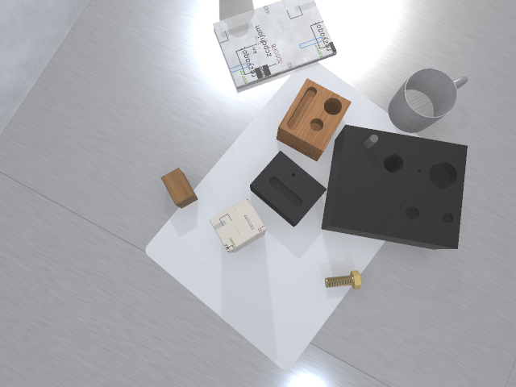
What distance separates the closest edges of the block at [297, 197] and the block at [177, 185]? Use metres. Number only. 0.087
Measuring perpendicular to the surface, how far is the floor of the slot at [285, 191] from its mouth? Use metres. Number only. 0.008
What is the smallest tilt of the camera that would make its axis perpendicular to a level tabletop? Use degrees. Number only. 9
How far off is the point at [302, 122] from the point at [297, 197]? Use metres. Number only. 0.115
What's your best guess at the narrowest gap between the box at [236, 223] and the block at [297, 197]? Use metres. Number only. 0.027
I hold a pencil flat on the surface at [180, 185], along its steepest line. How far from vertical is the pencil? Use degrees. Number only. 90
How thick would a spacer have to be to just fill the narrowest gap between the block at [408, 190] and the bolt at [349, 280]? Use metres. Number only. 0.054
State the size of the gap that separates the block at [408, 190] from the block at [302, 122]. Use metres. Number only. 0.008
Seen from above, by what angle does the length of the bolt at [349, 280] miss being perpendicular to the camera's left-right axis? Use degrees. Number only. 84
